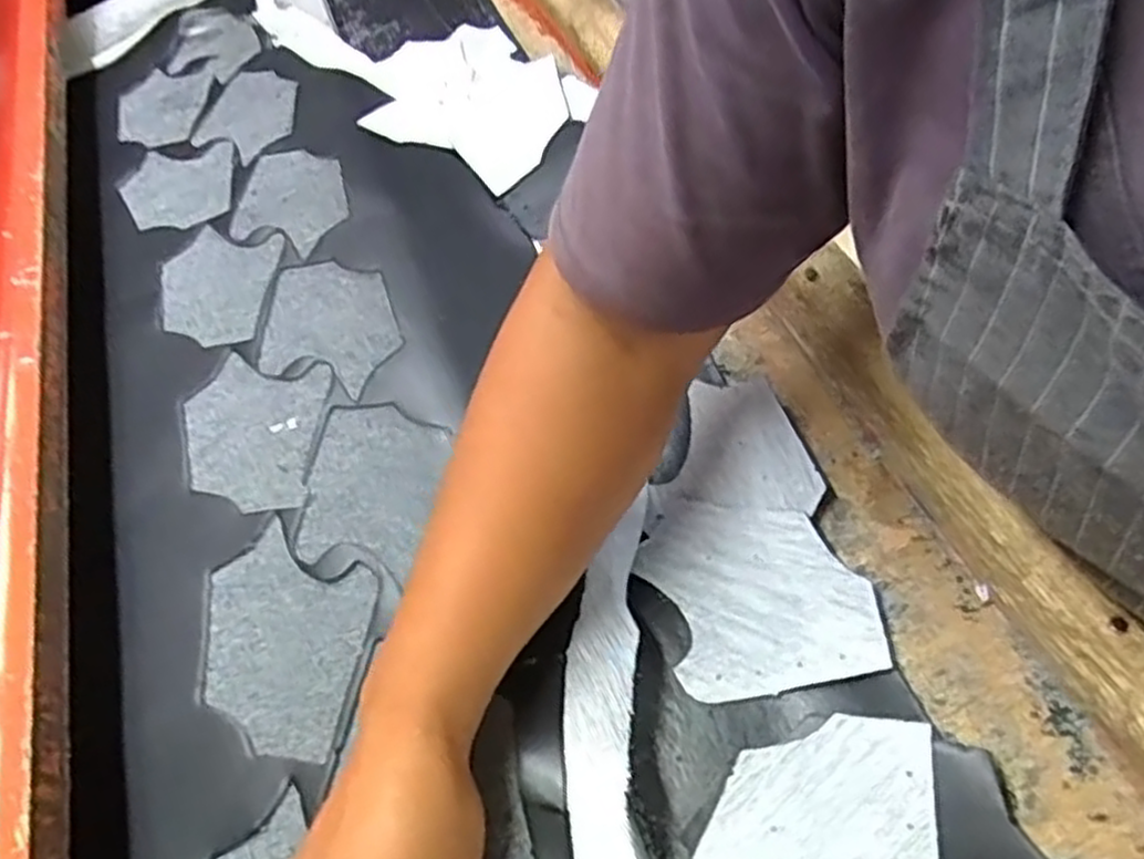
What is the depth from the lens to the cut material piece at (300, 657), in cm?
43.7
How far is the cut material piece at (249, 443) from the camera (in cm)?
52.3
